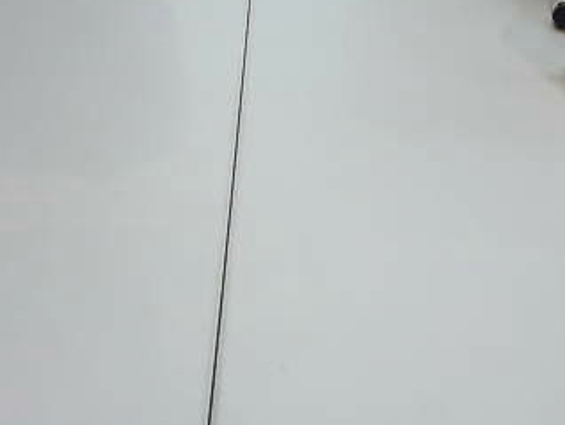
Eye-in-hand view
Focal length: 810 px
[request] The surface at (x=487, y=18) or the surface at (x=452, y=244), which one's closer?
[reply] the surface at (x=452, y=244)
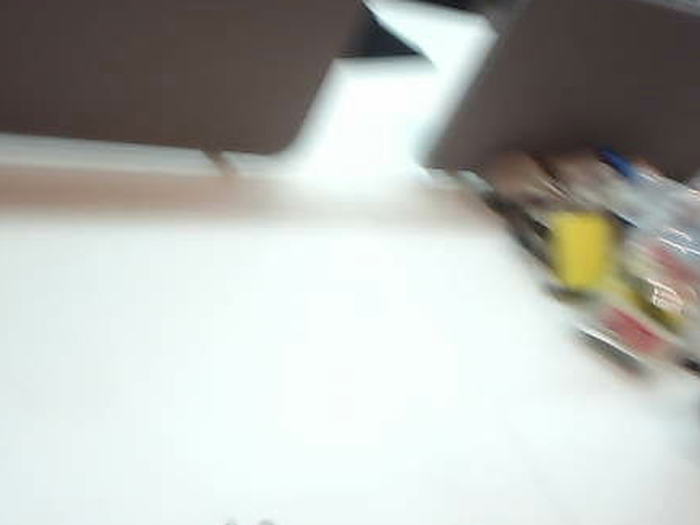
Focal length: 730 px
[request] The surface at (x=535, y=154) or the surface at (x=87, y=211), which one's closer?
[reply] the surface at (x=87, y=211)
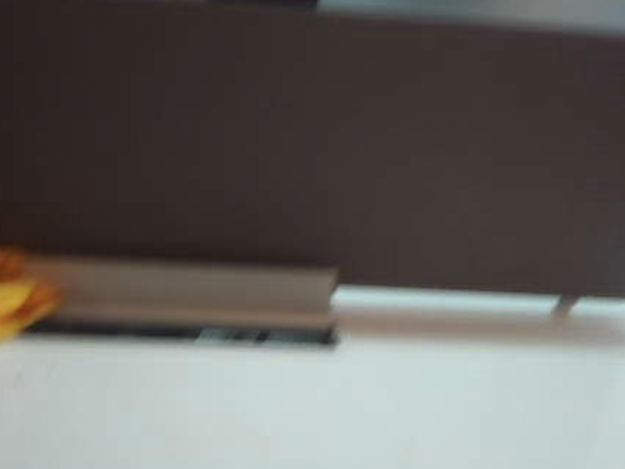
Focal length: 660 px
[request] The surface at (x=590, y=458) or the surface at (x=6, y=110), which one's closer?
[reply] the surface at (x=590, y=458)
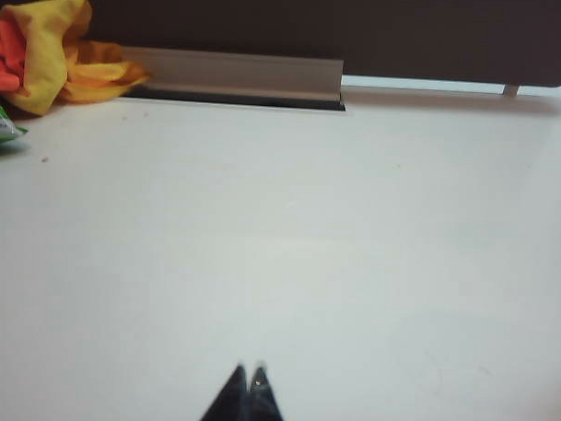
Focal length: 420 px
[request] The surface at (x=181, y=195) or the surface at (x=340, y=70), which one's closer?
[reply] the surface at (x=181, y=195)
